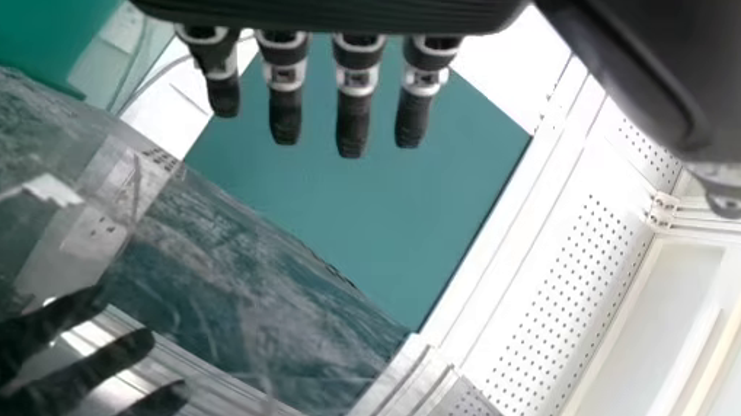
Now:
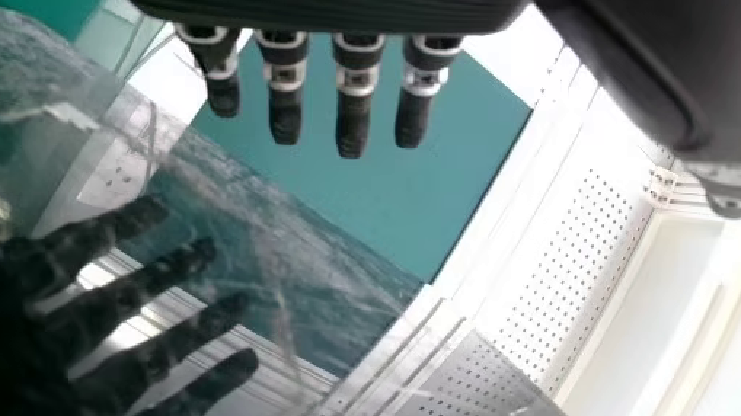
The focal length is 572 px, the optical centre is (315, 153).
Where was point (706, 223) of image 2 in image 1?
[707, 248]
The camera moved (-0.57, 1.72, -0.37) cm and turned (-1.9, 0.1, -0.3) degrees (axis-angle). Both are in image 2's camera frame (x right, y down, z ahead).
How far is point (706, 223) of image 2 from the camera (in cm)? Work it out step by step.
Same point in image 1: (707, 248)
Lens distortion: too large to triangulate
Estimated depth ≈ 83.0 cm
